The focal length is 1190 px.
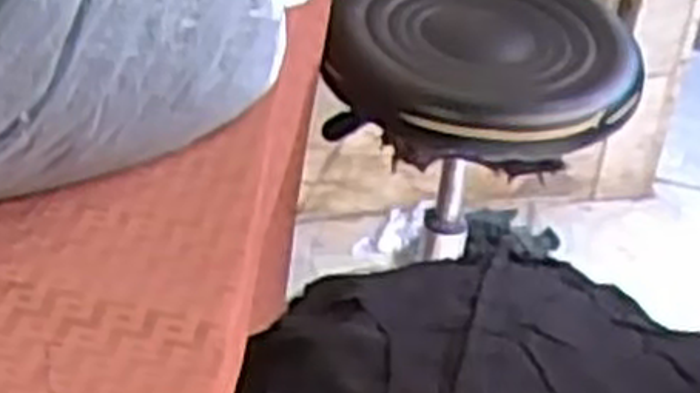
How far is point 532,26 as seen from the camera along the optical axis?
3.934 ft

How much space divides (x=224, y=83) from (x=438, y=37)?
19.50 inches

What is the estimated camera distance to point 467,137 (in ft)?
3.515

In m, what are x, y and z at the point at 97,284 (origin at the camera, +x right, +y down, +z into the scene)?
(-0.131, 0.046, 0.612)

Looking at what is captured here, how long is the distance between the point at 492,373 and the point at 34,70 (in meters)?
0.346

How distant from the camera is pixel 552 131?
3.538 feet

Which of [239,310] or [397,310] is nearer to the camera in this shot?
[239,310]

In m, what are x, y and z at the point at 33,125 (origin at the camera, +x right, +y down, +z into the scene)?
(-0.160, -0.036, 0.589)

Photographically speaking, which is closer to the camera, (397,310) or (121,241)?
(121,241)

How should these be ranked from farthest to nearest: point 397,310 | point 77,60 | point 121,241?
point 397,310 > point 121,241 > point 77,60

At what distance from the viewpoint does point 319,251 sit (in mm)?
1618

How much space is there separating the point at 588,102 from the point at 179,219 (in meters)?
0.541

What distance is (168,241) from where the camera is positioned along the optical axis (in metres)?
0.650

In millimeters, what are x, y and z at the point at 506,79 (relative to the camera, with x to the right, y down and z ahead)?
(143, -109, 1111)

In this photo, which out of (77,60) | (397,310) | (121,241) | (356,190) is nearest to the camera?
(77,60)

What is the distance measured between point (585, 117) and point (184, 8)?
0.535 m

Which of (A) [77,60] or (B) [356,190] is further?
(B) [356,190]

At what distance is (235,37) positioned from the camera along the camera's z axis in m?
0.704

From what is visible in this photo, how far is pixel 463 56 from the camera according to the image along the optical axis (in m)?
1.143

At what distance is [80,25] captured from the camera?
1.929 ft

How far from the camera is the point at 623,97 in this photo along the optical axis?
1.125 meters

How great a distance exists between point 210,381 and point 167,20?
0.199m

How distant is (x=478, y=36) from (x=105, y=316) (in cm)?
66.7
